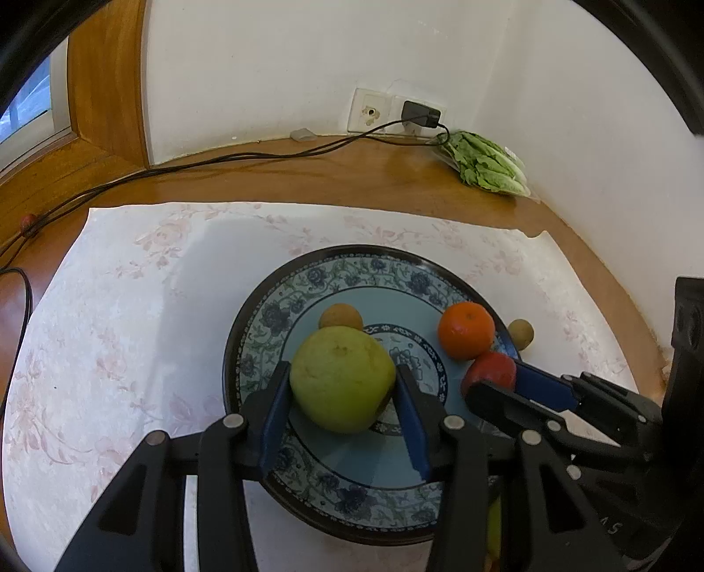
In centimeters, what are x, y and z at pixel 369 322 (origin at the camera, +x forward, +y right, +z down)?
(16.0, 1.7, 1.3)

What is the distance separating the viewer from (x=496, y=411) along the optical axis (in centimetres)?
10.5

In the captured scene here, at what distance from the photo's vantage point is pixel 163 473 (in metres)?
0.051

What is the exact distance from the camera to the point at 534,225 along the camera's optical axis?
367mm

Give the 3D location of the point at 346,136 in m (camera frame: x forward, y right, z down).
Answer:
(0.411, 0.010, -0.288)

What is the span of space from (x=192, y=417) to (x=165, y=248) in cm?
13.0

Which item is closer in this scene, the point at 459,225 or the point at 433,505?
the point at 433,505

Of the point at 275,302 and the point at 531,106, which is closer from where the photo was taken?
the point at 275,302

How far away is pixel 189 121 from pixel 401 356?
373mm

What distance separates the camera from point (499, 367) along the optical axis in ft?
0.396

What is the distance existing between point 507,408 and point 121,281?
0.243 m

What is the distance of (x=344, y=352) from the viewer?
100 mm

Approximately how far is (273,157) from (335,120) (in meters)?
0.164

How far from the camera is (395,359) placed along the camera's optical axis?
148 millimetres

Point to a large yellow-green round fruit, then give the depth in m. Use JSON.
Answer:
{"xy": [342, 379], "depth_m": 0.095}

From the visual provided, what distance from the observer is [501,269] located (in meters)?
0.238

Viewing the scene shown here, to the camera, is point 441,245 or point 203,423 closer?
point 203,423

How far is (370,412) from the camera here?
0.324ft
